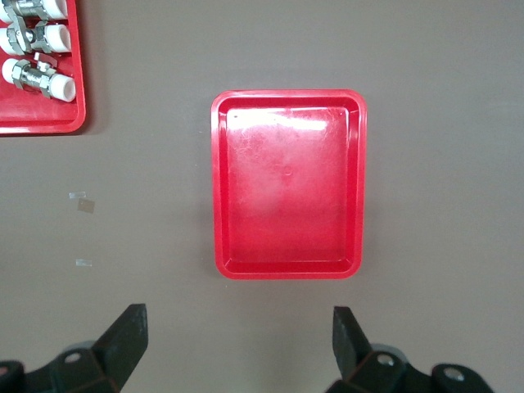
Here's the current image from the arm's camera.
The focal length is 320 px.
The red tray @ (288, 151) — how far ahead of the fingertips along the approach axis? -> 41.9 centimetres
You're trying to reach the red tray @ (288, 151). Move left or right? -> right
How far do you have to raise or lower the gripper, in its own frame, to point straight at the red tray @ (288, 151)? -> up by 9.4 centimetres
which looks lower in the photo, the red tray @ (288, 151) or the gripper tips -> the gripper tips
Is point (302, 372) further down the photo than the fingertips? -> yes
